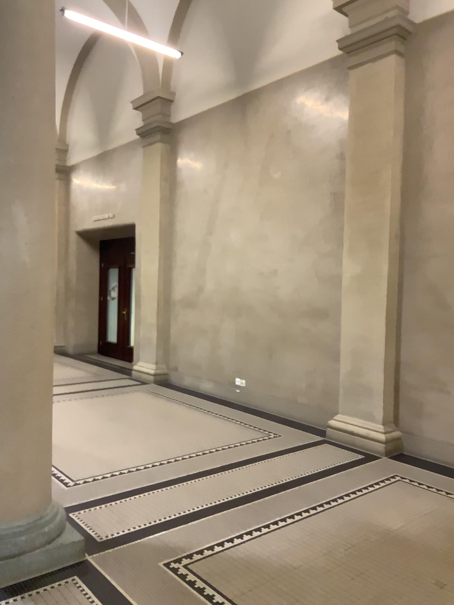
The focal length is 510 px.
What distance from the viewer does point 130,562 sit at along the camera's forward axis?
2912 mm

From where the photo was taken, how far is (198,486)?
3996mm

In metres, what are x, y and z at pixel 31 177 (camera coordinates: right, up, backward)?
(-1.07, 0.65, -2.79)

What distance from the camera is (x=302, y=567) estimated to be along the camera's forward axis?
2910 mm

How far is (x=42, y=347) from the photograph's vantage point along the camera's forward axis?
2895mm

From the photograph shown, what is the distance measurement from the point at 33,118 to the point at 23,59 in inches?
12.3

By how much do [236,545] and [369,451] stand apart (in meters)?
2.30

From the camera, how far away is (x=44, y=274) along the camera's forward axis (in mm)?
2879

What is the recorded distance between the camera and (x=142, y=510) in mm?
3551

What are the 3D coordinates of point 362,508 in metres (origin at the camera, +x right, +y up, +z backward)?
(0.99, -1.54, -3.70)

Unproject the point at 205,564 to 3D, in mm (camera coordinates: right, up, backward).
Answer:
(-117, -1542, -2912)

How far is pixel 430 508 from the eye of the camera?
3754 mm

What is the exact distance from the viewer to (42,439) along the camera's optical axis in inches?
115

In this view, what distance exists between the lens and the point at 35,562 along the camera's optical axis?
110 inches

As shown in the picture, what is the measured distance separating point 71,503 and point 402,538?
227 cm

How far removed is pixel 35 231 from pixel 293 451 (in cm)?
332
